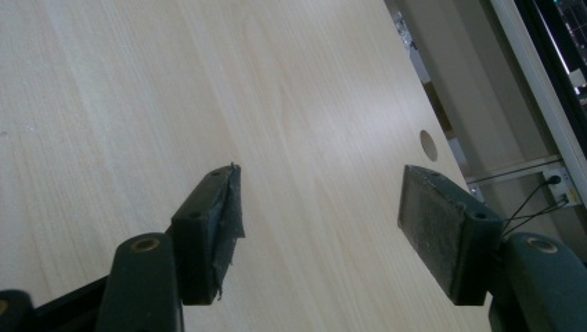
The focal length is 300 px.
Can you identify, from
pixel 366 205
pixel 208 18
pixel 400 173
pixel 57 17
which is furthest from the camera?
pixel 400 173

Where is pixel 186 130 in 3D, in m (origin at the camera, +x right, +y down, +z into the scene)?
(-0.068, -0.022, 0.191)

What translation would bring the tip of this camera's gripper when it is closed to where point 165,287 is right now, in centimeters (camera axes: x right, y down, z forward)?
(-3.2, 1.5, -5.9)

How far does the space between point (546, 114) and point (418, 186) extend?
57.52 inches

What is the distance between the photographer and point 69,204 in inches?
5.49

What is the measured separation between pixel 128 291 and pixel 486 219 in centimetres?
7.6

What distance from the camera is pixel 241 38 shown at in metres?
0.250

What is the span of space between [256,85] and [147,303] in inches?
8.47

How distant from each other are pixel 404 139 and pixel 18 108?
392 millimetres

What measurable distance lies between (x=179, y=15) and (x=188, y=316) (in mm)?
197

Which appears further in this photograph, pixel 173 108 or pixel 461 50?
pixel 461 50

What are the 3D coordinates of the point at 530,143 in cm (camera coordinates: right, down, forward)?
(104.6, -9.9, 131.2)

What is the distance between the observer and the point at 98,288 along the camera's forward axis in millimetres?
63

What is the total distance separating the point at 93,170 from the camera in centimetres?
15.0

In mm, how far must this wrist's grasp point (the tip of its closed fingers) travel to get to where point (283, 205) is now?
120

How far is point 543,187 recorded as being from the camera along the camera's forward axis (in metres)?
1.351

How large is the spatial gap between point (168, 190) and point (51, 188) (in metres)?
0.053

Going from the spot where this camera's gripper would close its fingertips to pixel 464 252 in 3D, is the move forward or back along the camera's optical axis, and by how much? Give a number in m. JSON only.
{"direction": "back", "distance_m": 0.040}

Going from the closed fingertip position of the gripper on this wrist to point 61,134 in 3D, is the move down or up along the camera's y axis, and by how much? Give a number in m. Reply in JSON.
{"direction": "up", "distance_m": 0.022}

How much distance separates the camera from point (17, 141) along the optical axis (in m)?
0.133

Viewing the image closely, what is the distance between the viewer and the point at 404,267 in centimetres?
32.0

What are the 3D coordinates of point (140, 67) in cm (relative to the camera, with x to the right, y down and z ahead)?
(-9.3, -6.0, 18.2)

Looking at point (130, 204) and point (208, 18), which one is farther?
point (208, 18)

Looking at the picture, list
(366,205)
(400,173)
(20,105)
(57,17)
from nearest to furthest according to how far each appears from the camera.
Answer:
(20,105) < (57,17) < (366,205) < (400,173)

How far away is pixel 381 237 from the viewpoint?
306mm

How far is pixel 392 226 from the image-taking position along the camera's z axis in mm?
326

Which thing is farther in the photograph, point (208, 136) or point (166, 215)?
point (208, 136)
